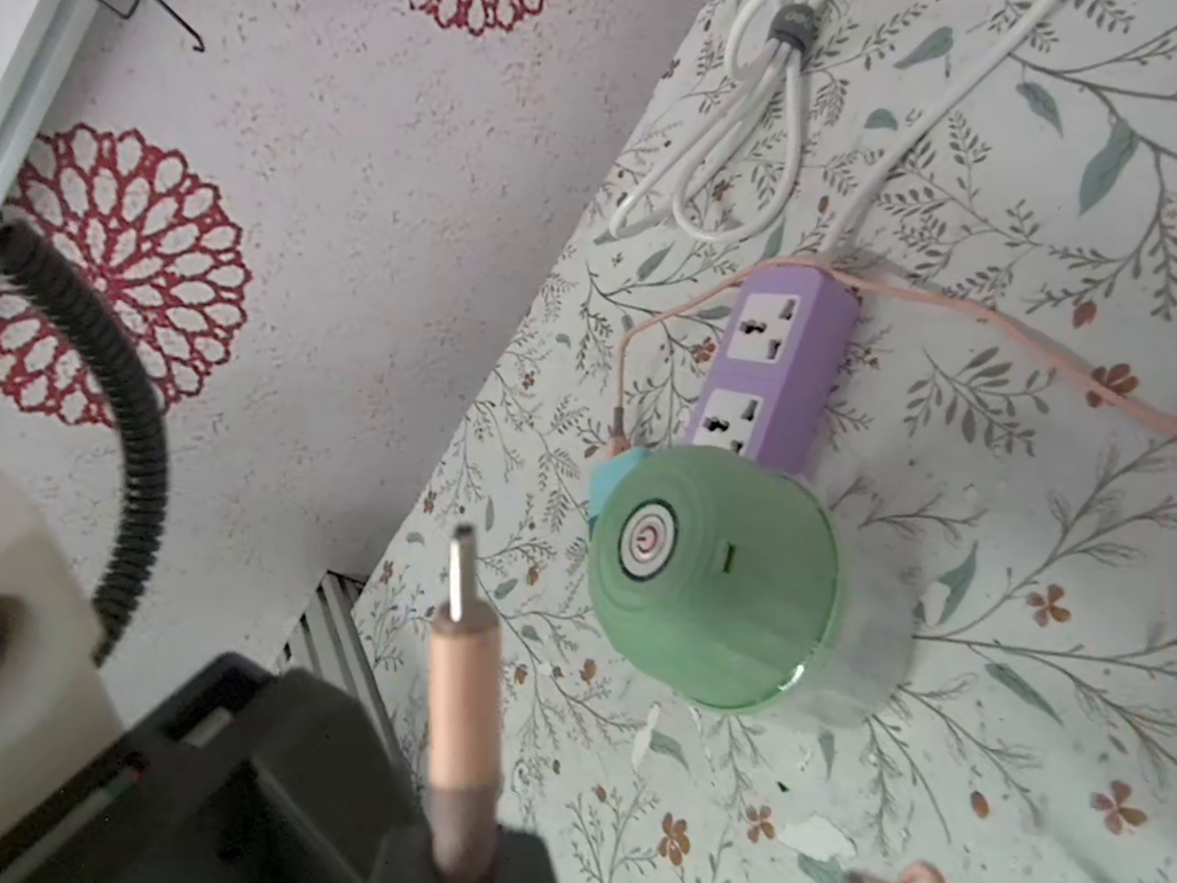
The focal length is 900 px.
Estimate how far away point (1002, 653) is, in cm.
32.6
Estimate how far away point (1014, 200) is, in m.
0.392
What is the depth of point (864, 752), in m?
0.353
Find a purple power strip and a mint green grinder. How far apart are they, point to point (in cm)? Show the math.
Purple power strip: at (783, 343), depth: about 42.7 cm
Mint green grinder: at (729, 593), depth: about 30.2 cm
Offset across the image: about 10.4 cm
Depth offset = 42.7 - 30.2 = 12.5 cm
Distance = sqrt(offset across the image^2 + depth offset^2) = sqrt(10.4^2 + 12.5^2) = 16.3 cm
